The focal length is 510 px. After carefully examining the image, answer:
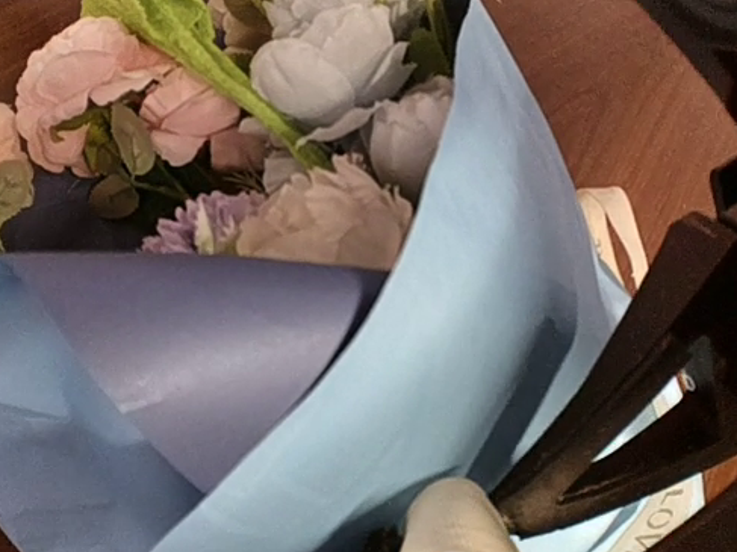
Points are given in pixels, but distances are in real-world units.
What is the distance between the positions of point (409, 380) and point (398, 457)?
15 millimetres

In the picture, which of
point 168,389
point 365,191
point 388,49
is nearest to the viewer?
point 168,389

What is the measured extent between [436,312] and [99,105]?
159 mm

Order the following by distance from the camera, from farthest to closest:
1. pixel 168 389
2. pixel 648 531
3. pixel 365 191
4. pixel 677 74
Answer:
1. pixel 677 74
2. pixel 648 531
3. pixel 365 191
4. pixel 168 389

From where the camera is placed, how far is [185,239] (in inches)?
4.92

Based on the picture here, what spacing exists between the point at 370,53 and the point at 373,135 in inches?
1.00

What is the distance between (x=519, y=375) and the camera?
111 millimetres

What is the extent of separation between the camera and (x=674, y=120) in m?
0.377

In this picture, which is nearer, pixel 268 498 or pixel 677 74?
pixel 268 498

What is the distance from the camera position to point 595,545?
0.526 ft

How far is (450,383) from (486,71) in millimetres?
84

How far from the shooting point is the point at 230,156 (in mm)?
188

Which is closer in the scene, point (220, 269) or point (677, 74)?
point (220, 269)

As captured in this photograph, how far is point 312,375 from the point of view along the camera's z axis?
0.234ft

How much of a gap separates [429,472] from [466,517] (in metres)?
0.014

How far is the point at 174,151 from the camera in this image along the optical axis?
0.181m

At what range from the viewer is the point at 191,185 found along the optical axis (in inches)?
7.63

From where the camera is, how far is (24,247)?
180 mm

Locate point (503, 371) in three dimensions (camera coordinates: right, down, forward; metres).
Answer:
(0.029, 0.020, 0.105)

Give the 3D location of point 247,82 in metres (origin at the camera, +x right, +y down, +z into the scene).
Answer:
(-0.042, -0.066, 0.163)

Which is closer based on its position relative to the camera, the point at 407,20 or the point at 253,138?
the point at 407,20

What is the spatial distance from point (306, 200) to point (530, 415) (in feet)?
0.245

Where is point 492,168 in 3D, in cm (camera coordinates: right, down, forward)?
(2.7, -2.3, 10.7)
